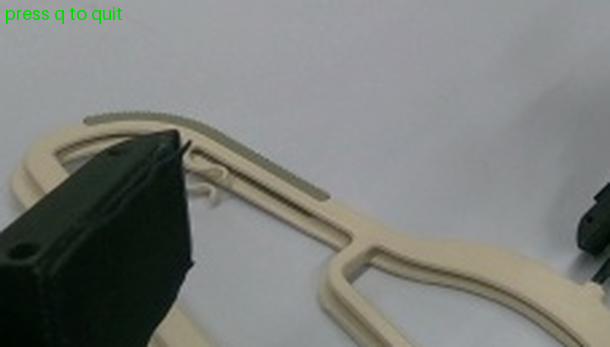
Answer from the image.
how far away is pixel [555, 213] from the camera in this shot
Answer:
25.1 centimeters from the camera.
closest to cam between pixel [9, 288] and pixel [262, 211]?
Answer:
I'd say pixel [9, 288].
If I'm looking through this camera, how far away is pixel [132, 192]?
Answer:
8.2 centimeters or so.
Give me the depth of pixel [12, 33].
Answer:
34.8 centimeters or so.
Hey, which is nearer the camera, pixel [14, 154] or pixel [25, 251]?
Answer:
Looks like pixel [25, 251].
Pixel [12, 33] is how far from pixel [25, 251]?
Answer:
Roughly 32.2 centimeters in a straight line.
